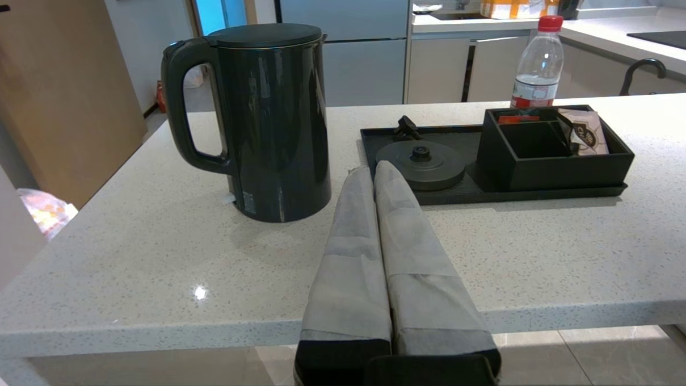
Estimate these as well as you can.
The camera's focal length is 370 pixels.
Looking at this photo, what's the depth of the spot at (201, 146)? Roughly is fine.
72 centimetres.
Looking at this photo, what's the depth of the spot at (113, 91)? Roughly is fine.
266 centimetres.
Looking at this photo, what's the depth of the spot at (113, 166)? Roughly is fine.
260 centimetres.
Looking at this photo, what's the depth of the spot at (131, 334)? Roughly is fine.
38 centimetres.
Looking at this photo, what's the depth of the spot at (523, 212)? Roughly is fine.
51 centimetres.
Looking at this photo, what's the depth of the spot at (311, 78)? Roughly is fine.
43 centimetres.
